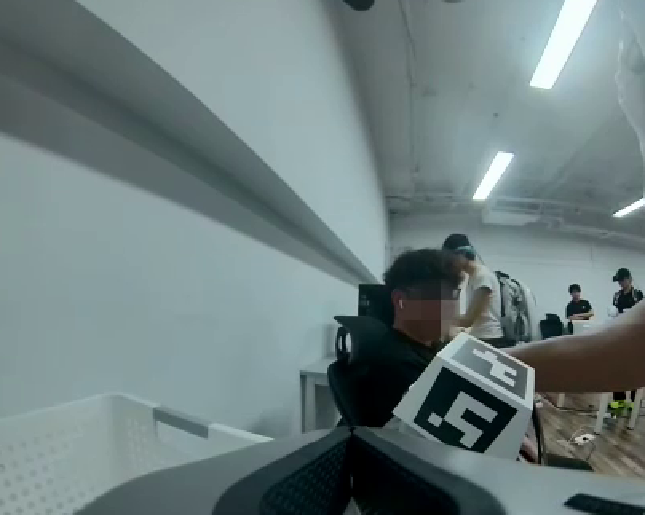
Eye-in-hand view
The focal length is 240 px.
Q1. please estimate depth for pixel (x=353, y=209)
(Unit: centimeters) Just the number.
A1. 182.0

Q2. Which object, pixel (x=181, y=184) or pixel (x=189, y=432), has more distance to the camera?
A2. pixel (x=181, y=184)

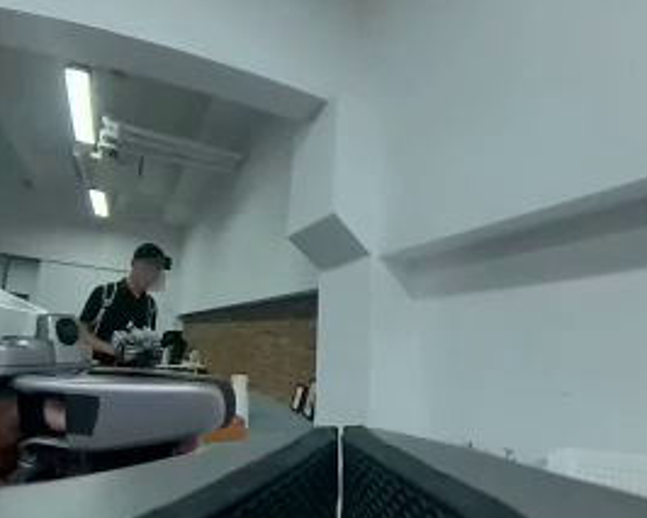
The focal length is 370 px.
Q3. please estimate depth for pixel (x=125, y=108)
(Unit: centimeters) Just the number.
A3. 317.4

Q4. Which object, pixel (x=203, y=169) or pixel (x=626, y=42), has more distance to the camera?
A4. pixel (x=203, y=169)

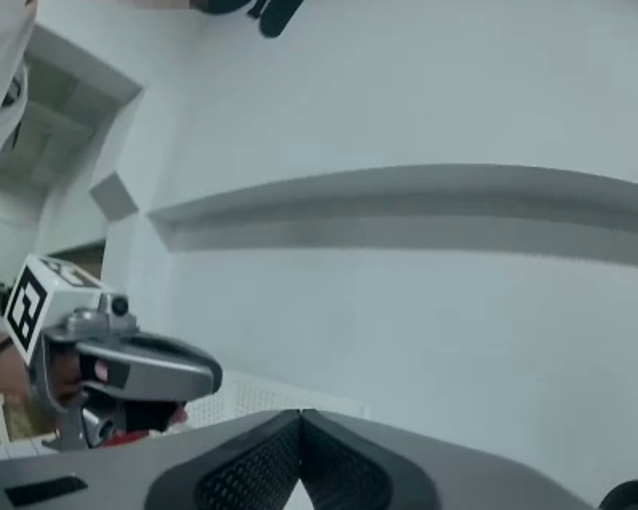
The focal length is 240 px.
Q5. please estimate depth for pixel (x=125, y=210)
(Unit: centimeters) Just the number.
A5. 105.5

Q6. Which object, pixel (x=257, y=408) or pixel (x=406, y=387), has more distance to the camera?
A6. pixel (x=406, y=387)

